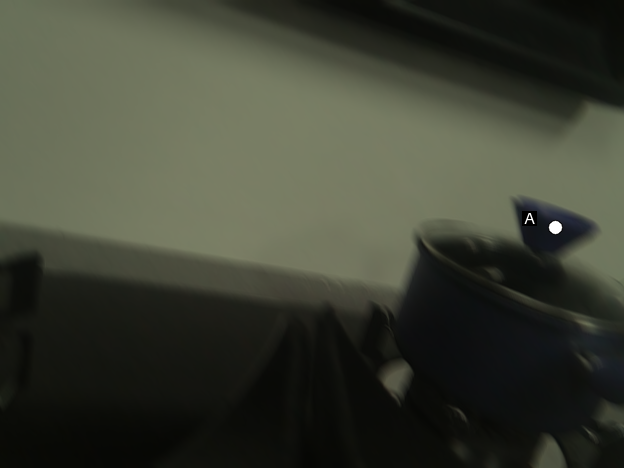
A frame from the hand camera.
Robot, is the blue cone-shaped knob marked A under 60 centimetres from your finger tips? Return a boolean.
true

